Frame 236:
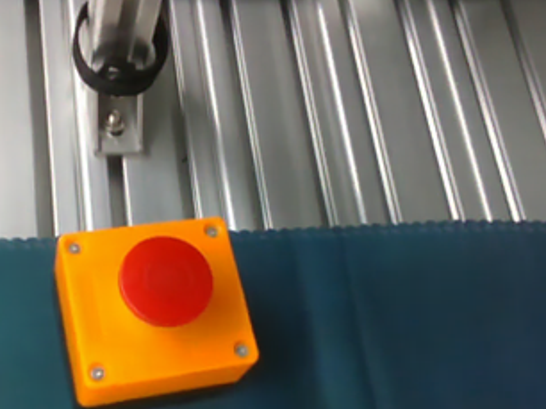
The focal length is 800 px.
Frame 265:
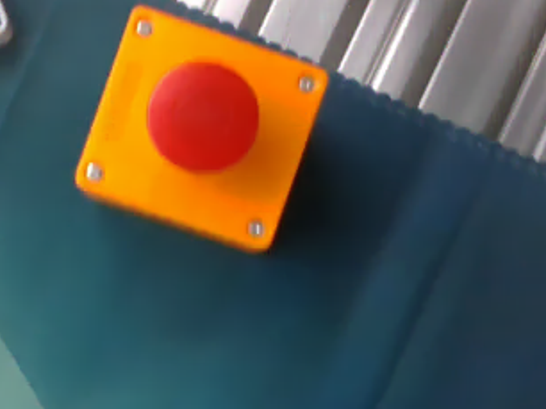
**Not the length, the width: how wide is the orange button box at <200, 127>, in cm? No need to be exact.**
8 cm.

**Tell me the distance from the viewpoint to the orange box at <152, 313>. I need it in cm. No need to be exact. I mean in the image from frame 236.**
32 cm.

